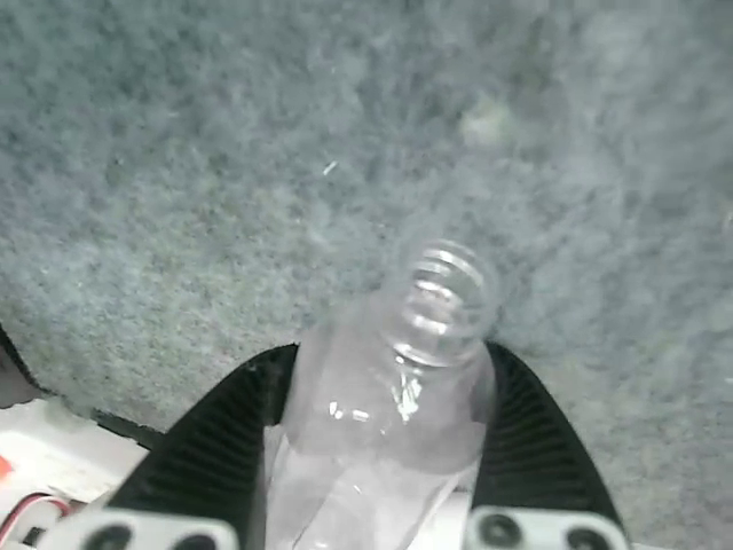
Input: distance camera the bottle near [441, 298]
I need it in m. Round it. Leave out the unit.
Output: 0.11
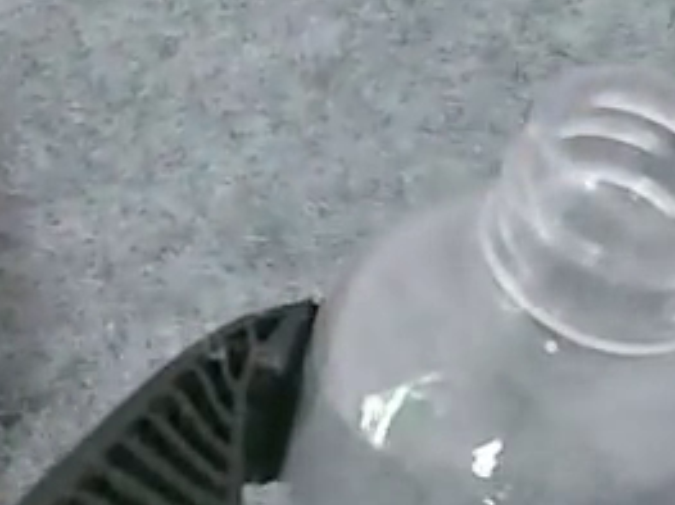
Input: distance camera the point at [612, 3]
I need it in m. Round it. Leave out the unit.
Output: 0.29
